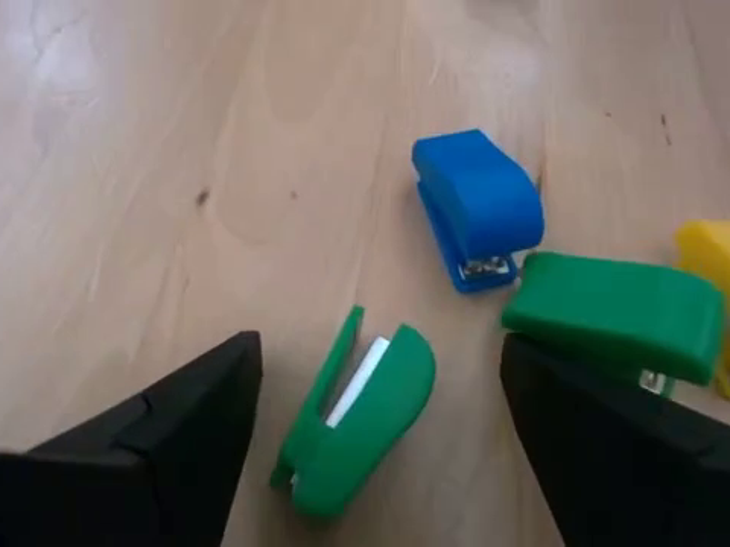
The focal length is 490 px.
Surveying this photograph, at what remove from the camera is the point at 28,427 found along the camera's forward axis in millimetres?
94

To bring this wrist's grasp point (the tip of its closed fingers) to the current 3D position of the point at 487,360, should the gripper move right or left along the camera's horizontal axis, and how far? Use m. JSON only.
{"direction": "right", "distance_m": 0.020}

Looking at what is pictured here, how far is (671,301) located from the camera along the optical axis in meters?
0.087

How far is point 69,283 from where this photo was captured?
0.108 m

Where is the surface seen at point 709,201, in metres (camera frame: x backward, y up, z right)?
(-0.122, 0.017, 0.083)

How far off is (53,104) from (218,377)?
0.102m

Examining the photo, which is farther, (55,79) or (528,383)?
(55,79)

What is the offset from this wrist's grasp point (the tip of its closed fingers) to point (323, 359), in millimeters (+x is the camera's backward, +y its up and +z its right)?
(7, 1, -14)

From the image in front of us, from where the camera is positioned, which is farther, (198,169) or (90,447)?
(198,169)

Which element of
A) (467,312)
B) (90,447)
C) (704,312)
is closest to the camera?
(90,447)

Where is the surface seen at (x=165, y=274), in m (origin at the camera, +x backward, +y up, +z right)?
(-0.109, 0.000, -0.045)

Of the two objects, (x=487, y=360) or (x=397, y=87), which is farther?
(x=397, y=87)

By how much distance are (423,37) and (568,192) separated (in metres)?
0.063

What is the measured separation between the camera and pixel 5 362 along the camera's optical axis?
9.9 cm

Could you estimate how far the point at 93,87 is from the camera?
133mm

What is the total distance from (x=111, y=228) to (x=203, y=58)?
5.9cm

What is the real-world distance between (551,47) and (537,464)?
0.115 meters

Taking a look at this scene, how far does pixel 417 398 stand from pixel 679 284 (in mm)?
49

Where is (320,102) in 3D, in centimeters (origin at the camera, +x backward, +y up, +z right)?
(-13.3, 4.6, -1.2)

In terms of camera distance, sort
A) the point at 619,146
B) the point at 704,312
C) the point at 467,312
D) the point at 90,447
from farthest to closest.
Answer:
the point at 619,146 > the point at 467,312 > the point at 704,312 > the point at 90,447

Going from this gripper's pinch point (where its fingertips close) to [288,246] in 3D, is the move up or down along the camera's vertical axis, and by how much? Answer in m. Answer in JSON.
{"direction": "up", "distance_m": 0.025}

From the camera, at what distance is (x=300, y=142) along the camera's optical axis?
12.7 centimetres

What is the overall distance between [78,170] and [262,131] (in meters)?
0.048

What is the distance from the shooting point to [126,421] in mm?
64

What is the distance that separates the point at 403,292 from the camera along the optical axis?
110mm

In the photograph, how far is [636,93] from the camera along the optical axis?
0.138 metres

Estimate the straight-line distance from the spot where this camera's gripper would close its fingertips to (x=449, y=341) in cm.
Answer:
1.4
